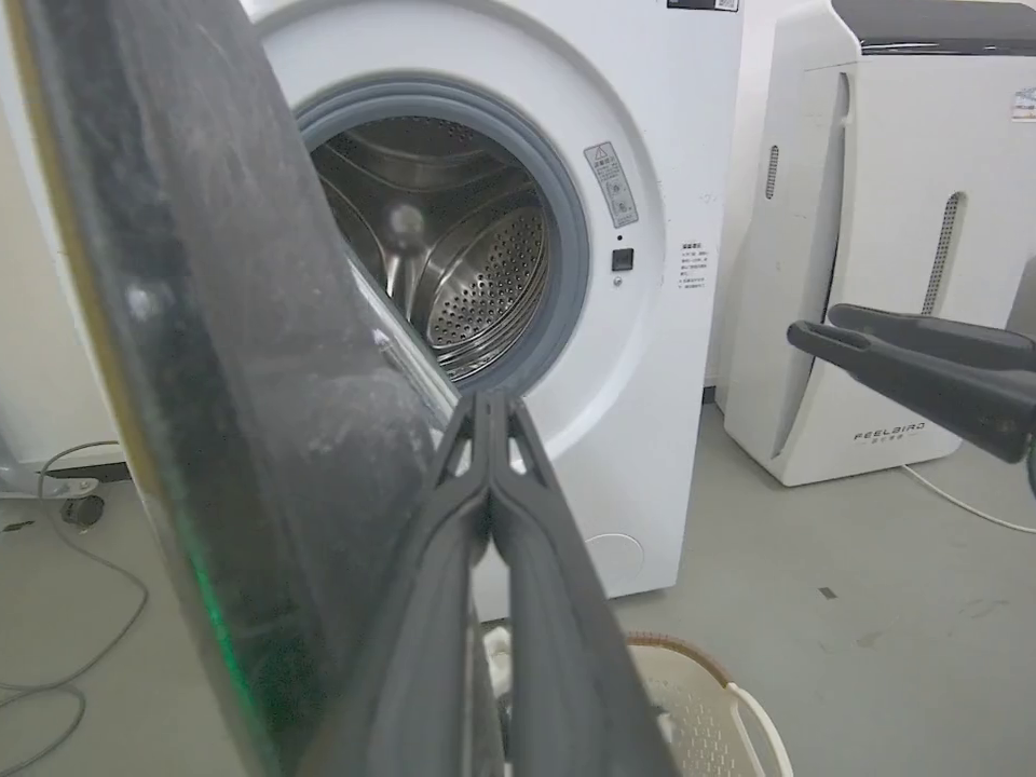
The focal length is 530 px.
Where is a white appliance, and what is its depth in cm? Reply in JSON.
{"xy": [895, 269], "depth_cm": 74.6}
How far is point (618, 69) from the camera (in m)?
0.439
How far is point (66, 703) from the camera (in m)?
0.631
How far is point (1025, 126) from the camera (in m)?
0.695
